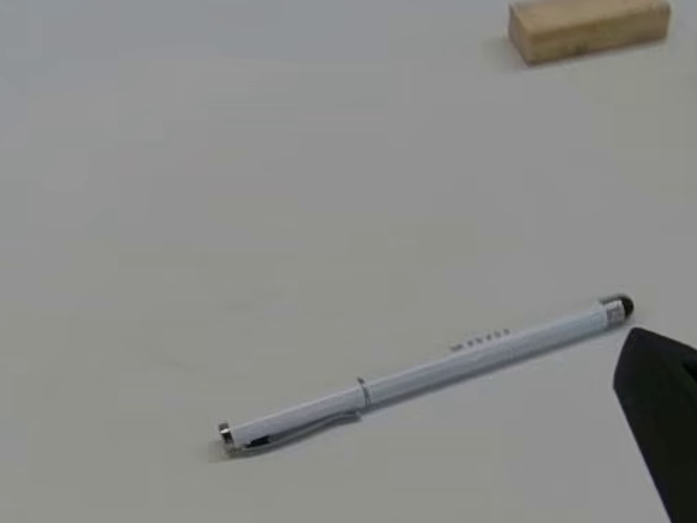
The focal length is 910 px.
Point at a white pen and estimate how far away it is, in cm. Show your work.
Position in the image: (479, 354)
Opposite edges: (224, 442), (632, 305)
Span in pixels = √((632 − 224)² + (442 − 305)²) = 430 px
Real span ≈ 13.9 cm
Depth = focal length × real span / span in pixels = 910 × 13.9 / 430 = 29.4 cm
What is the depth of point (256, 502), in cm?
27.4
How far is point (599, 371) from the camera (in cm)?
28.1
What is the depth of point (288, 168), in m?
0.38
